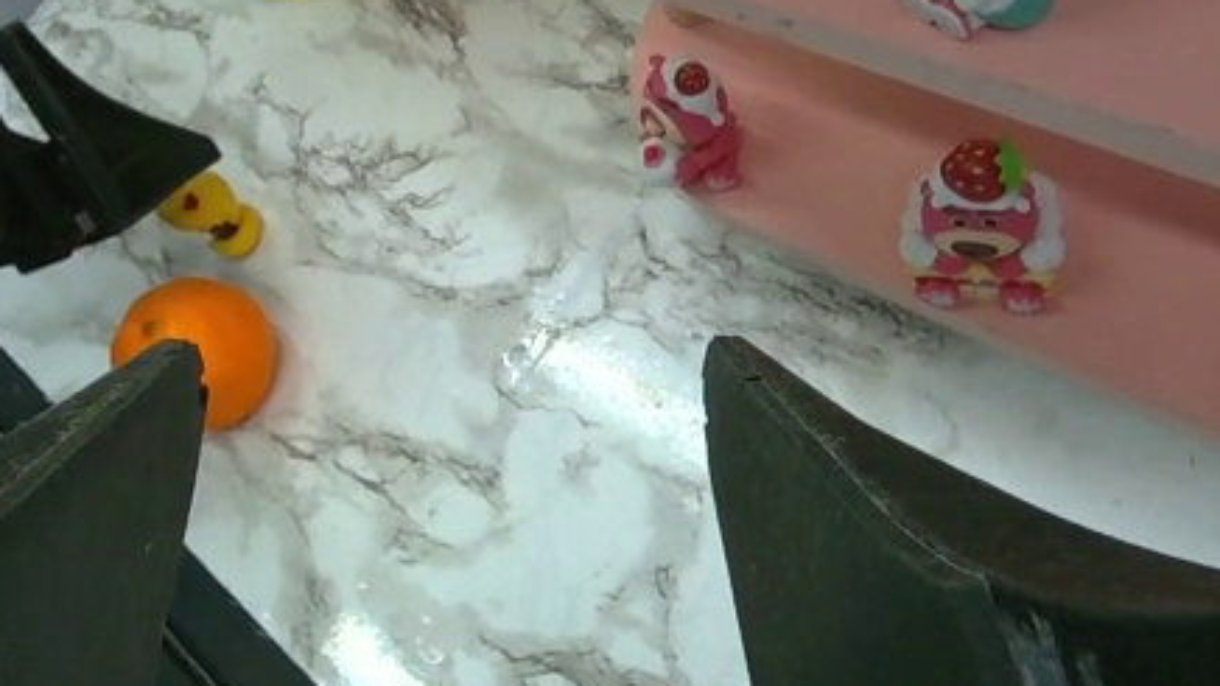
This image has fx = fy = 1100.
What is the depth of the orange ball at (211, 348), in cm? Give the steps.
Physical span ~ 7.5 cm
Edge pixels: (135, 299), (269, 386)
Span in pixels = sqrt((269 - 135)**2 + (386 - 299)**2) = 160 px
Depth = focal length * physical span / span in pixels = 1100 * 7.5 / 160 = 51.6 cm
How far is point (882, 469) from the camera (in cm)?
9.5
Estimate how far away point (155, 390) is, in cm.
12.5
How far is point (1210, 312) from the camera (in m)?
0.364
